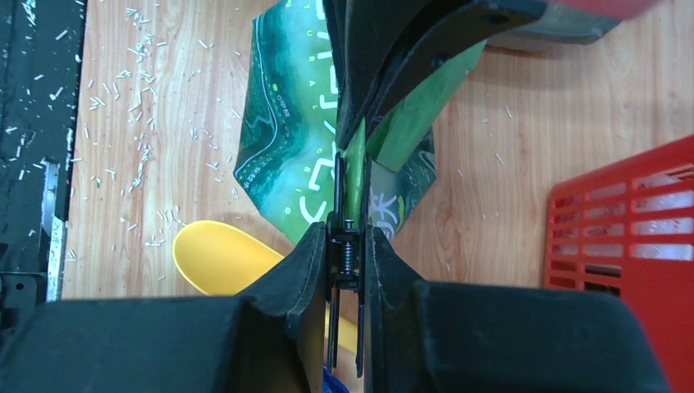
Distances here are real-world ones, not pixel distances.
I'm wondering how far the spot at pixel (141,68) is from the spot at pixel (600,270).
Around 17.3 inches.
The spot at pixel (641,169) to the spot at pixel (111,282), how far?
roughly 17.3 inches
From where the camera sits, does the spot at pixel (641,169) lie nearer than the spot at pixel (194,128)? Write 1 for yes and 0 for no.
1
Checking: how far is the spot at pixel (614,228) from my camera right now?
The spot at pixel (614,228) sits about 10.0 inches away.
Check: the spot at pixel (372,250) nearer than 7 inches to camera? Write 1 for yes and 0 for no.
1
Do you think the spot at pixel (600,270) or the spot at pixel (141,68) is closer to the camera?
The spot at pixel (600,270) sits closer.
